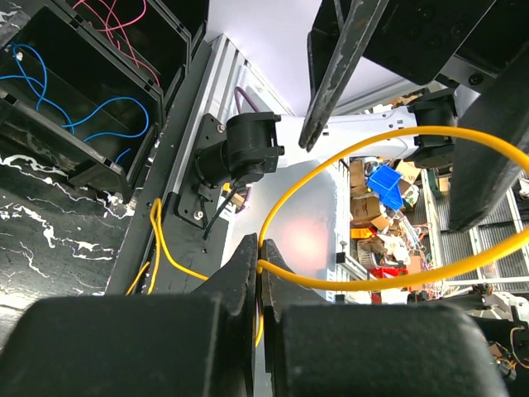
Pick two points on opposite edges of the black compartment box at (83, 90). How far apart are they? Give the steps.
Physical span ≈ 13.4 cm
Edges: (40, 159), (108, 52)
Span in the image = √((108 − 40)² + (159 − 52)²) = 127 px
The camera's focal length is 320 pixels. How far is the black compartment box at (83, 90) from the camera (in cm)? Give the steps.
Distance from the camera = focal length × physical span / span in the image = 320 × 13.4 / 127 = 33.8 cm
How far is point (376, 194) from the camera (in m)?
2.954
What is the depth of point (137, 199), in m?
0.426
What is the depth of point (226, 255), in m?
0.526
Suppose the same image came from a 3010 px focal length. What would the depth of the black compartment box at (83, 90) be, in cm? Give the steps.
Distance from the camera = focal length × physical span / span in the image = 3010 × 13.4 / 127 = 317.6 cm
